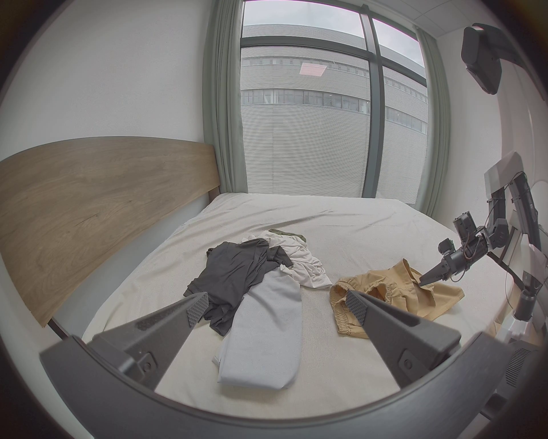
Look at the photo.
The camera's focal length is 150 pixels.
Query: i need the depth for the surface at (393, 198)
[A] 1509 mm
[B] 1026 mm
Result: A
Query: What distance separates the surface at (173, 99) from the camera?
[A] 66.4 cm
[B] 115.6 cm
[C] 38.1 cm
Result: A
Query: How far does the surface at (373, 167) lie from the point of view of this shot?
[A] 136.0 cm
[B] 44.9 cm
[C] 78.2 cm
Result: A
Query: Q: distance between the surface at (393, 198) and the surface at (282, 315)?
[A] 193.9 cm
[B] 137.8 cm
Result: A
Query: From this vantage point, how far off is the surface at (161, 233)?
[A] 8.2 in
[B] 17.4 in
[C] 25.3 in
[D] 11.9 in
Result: C
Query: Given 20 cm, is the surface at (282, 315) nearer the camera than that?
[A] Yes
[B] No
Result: B
